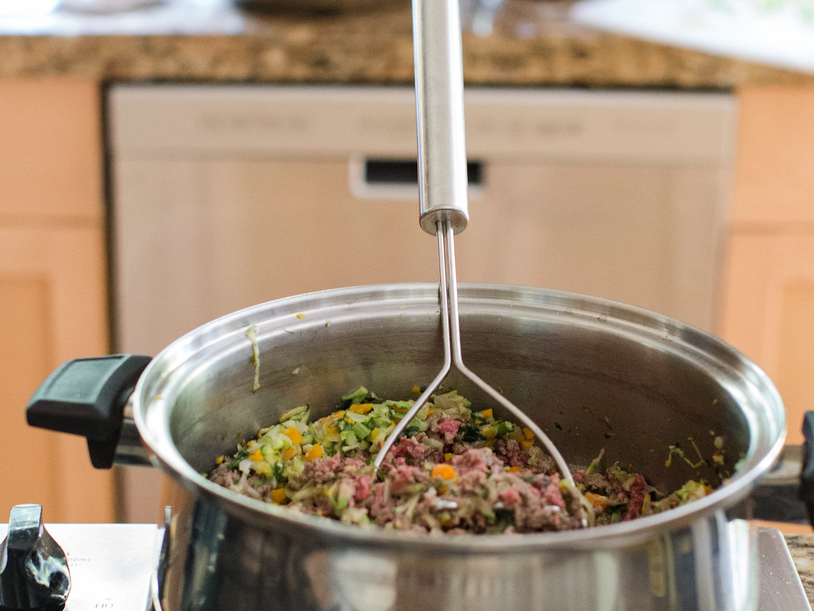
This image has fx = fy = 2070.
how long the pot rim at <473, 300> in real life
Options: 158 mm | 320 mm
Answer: 320 mm
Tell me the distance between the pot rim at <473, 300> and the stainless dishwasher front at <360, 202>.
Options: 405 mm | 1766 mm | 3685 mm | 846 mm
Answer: 846 mm
